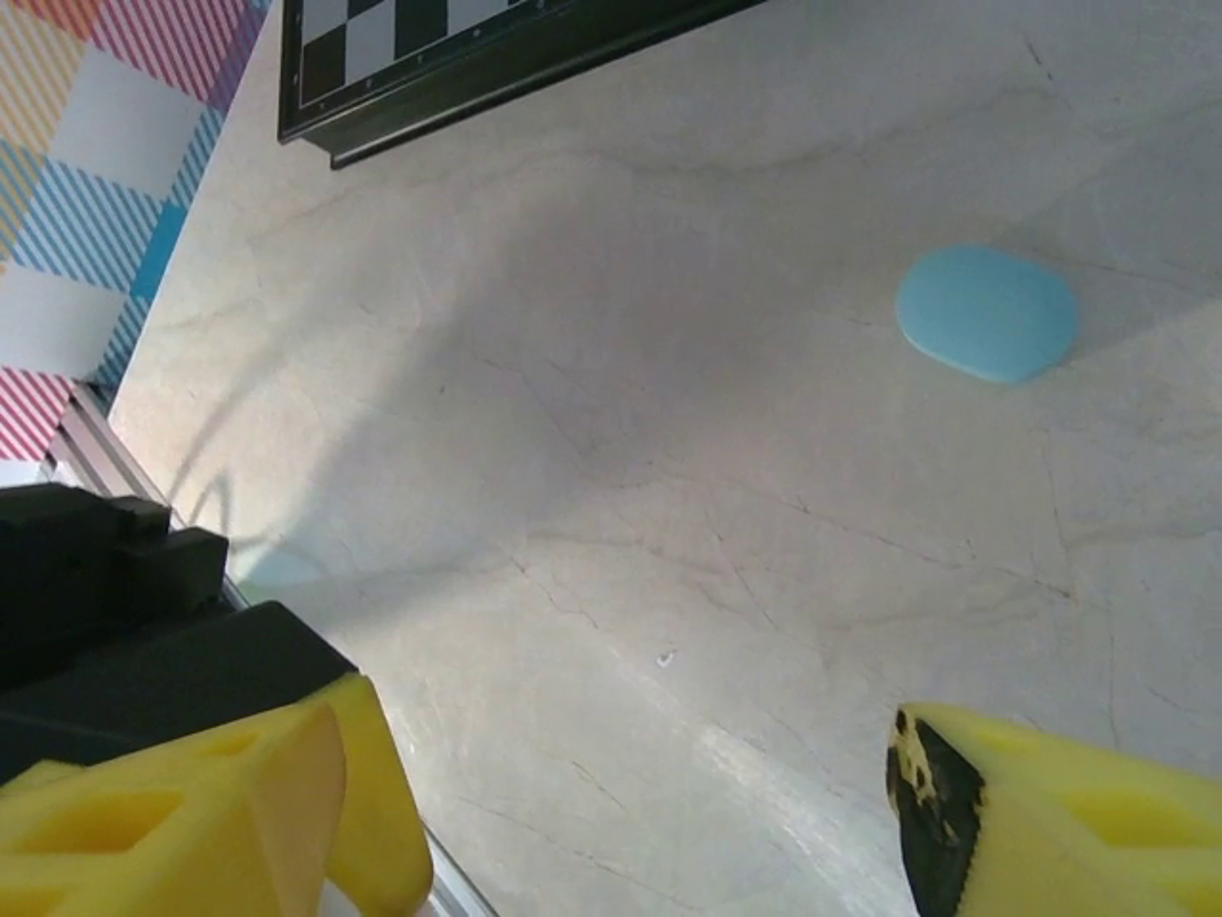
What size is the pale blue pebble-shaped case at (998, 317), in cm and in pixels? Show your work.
Actual size ~ 5.8 cm
Edges: (902, 285), (1071, 341)
Apparent size = sqrt((1071 - 902)**2 + (341 - 285)**2) = 178 px
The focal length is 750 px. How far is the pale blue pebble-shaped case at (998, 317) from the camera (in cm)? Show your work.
Distance from the camera = focal length * actual size / apparent size = 750 * 5.8 / 178 = 24.4 cm
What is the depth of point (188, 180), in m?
0.63
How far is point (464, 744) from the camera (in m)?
0.39
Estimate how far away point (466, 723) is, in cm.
39.3
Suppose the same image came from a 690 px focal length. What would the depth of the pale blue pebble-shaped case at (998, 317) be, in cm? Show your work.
Distance from the camera = focal length * actual size / apparent size = 690 * 5.8 / 178 = 22.5 cm
